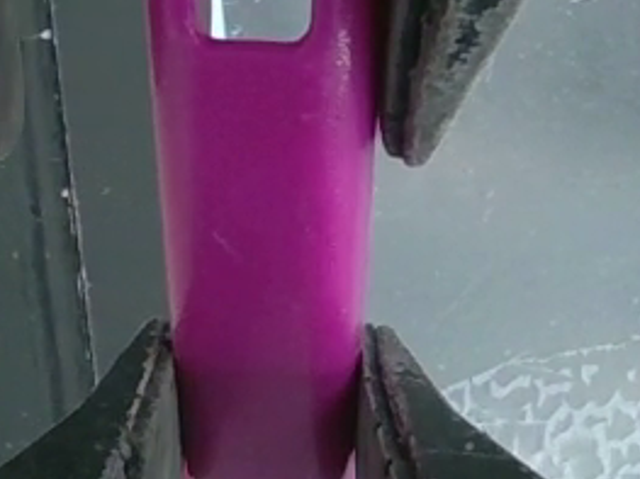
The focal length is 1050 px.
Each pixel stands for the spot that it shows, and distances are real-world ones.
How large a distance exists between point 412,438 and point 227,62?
0.126 feet

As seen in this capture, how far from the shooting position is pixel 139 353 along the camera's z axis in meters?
0.11

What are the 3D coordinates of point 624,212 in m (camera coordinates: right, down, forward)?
(0.144, -0.013, 0.507)

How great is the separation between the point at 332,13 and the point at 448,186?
361mm

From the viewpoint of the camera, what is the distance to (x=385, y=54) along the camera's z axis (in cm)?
10.2

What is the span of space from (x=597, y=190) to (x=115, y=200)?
0.24 metres

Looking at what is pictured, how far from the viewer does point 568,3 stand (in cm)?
47.9

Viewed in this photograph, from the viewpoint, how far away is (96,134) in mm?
369

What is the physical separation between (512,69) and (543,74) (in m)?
0.02

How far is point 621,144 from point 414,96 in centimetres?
42.8

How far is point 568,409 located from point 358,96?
42.0 cm

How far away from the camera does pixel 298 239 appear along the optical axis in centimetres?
11.2

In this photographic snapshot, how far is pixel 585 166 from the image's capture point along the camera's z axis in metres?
0.49

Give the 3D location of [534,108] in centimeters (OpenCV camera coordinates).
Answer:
(9.6, -5.9, 47.4)

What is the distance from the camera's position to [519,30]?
1.527 ft

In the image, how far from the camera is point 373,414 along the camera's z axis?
111mm

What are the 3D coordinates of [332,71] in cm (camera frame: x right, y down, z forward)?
(0.1, -1.6, 10.0)

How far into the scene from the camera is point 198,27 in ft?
0.32
